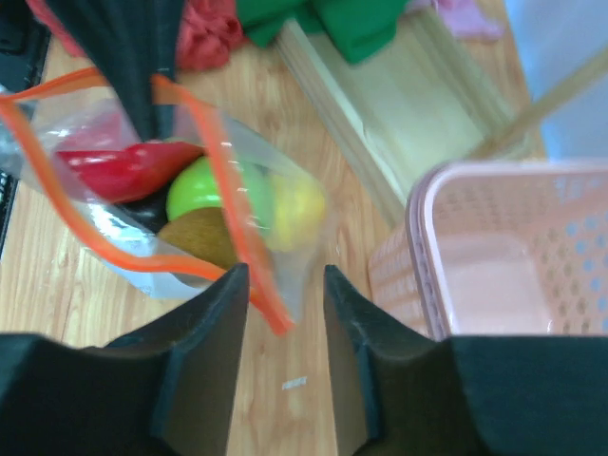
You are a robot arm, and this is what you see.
### If the robot grabbed at the view's centre and missed the green apple near [193, 190], which way should the next attempt move, right or left?
a) right b) left
b)

### A crop window starts centred on the image; to move it farther from the green apple near [193, 190], should it slide right or left?
a) right b) left
a)

